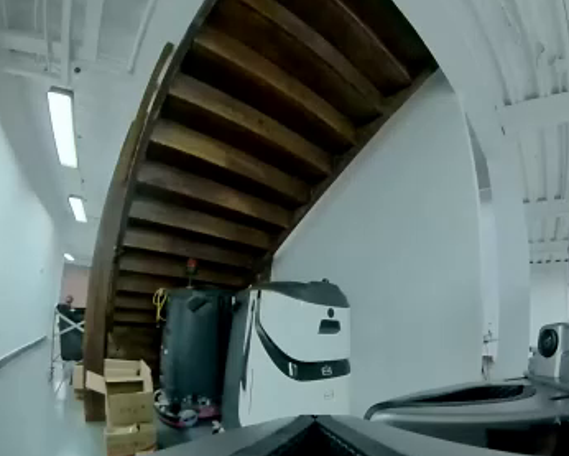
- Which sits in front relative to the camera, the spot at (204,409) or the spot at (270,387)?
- The spot at (270,387).
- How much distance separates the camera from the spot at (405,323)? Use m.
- 1.19 meters.
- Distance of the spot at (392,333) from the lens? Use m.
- 1.22 meters.
